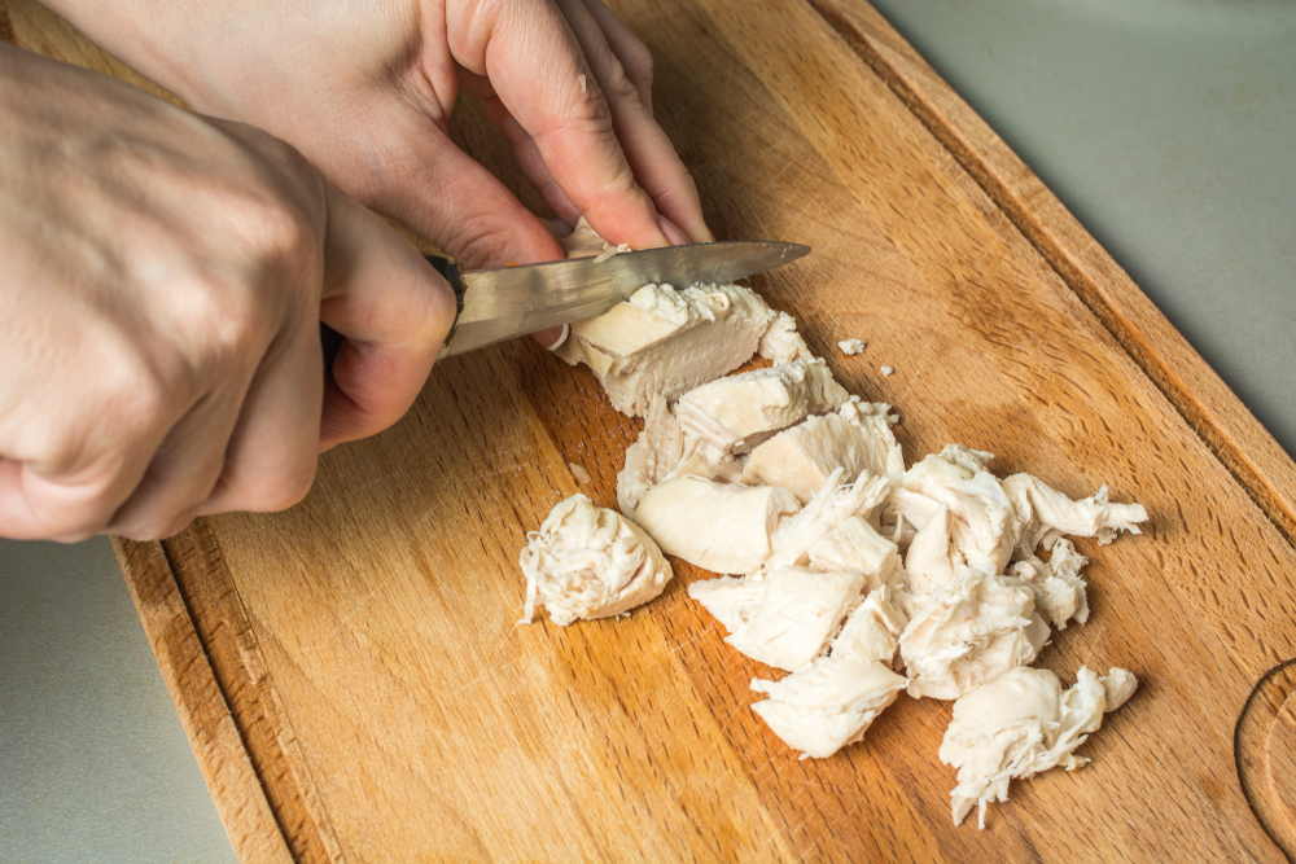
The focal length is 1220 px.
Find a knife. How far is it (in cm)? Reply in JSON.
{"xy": [587, 285], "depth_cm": 31.5}
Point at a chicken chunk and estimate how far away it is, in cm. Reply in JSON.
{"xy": [668, 340], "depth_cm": 32.4}
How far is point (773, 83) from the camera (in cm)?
40.1
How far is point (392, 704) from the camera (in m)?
0.29
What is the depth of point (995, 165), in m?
0.38
